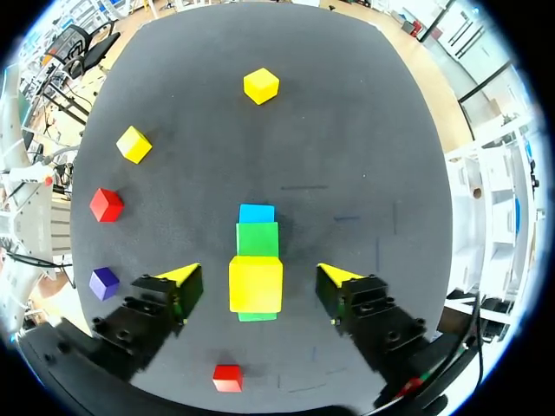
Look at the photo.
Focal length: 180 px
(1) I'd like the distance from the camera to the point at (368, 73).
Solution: around 8.7 inches
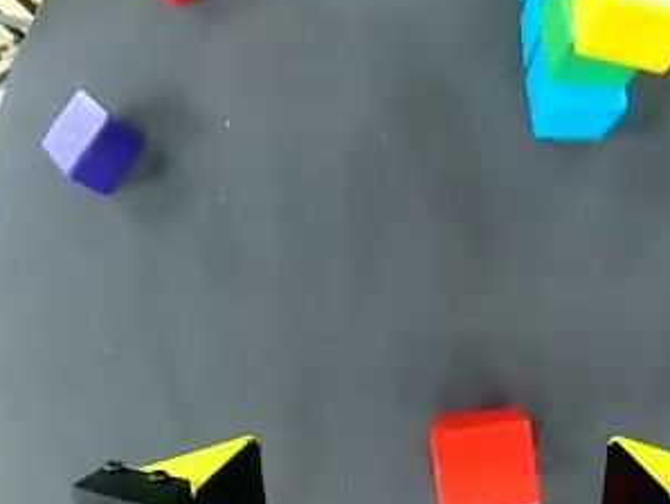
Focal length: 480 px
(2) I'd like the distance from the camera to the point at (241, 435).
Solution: around 6.6 inches
